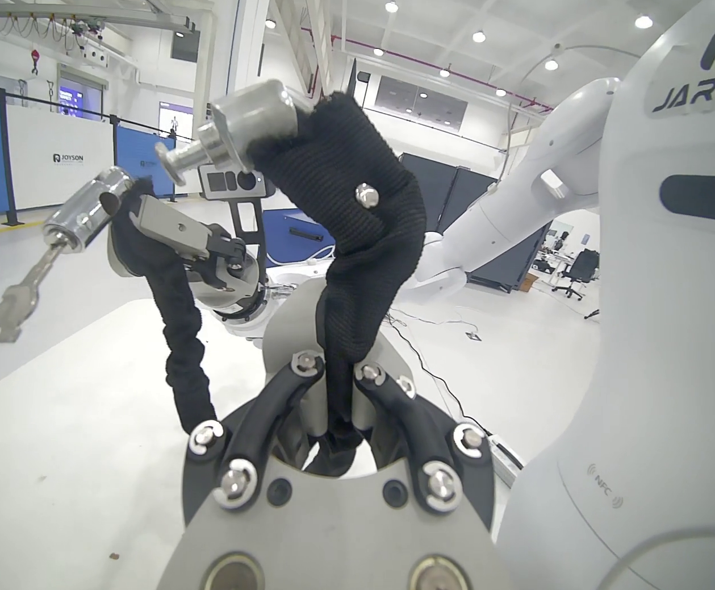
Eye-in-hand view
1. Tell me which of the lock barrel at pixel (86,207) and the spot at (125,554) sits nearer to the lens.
The lock barrel at pixel (86,207)
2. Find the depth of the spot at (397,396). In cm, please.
8 centimeters
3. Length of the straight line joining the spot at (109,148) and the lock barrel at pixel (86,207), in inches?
180 inches
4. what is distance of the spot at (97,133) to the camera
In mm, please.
2856 millimeters
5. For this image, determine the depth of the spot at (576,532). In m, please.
0.22 meters
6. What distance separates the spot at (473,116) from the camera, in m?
6.31 meters
